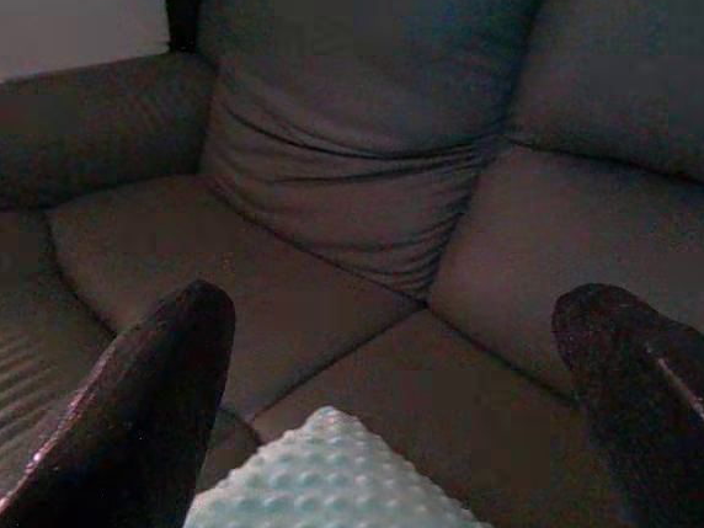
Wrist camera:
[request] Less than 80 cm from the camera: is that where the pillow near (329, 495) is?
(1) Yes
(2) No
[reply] 1
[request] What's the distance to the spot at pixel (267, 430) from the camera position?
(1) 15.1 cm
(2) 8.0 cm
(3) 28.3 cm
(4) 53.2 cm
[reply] 4
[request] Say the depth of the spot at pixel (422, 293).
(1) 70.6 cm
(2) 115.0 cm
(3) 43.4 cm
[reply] 1
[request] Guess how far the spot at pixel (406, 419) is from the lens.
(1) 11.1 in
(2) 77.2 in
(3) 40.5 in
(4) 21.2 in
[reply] 4
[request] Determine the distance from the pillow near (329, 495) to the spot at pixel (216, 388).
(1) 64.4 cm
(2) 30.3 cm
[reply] 2
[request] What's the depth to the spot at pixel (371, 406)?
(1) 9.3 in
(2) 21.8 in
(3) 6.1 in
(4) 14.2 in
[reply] 2
